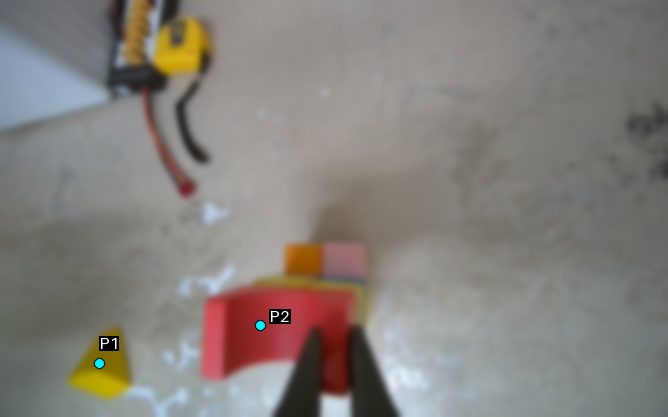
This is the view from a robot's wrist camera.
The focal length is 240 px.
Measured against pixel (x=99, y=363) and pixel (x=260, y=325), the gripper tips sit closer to pixel (x=260, y=325).
